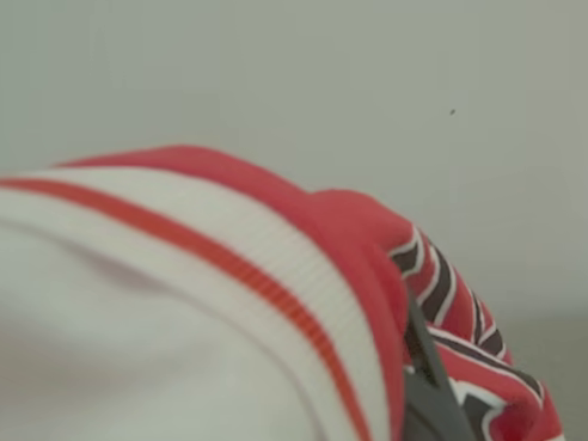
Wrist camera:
For the log: distance between the spot at (97, 106) and the spot at (220, 6)?
A: 1178 mm B: 557 mm C: 124 mm D: 263 mm
Answer: C
Along the camera's optical axis, how much farther is the spot at (550, 61) than the spot at (97, 106)?
A: 136 mm B: 257 mm
Answer: A
Depth estimate for the spot at (530, 212), please.
A: 682 mm B: 982 mm
Answer: A
Which is further off, the spot at (585, 200) or the spot at (366, 38)?
A: the spot at (366, 38) B: the spot at (585, 200)
Answer: B
I want to know how far the spot at (530, 212) is from the spot at (585, 200).
A: 93 mm B: 53 mm
Answer: A
